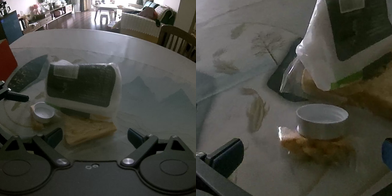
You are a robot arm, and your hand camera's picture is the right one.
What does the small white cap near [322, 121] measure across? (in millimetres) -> ~38 mm
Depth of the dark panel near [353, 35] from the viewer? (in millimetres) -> ~152 mm
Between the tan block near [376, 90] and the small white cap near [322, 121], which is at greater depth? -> The tan block
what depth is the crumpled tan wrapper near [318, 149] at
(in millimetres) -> ~152 mm
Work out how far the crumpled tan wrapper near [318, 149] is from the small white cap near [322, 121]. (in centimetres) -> ~2.0 cm
